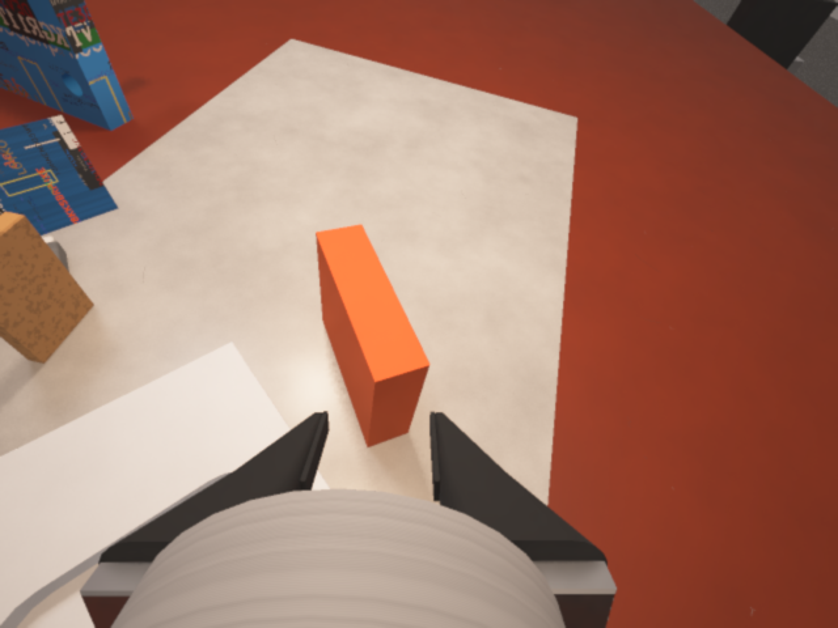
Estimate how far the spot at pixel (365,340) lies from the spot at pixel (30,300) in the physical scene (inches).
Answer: Approx. 6.8 inches
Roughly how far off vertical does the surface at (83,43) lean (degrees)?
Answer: Approx. 0 deg
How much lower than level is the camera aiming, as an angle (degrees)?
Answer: Approx. 52 deg
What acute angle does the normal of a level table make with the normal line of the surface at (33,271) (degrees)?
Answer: Approx. 90 deg
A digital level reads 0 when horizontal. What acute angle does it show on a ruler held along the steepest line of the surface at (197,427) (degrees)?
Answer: Approx. 0 deg
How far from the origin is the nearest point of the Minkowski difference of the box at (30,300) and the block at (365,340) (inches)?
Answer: Approx. 5.2 inches
